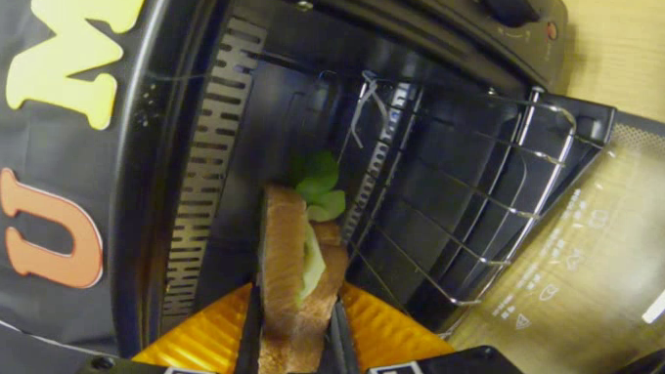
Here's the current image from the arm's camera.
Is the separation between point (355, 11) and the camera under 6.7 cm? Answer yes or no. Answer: No.
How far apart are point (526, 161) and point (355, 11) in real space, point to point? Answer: 11.1 cm.
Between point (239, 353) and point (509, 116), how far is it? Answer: 16.4 cm.
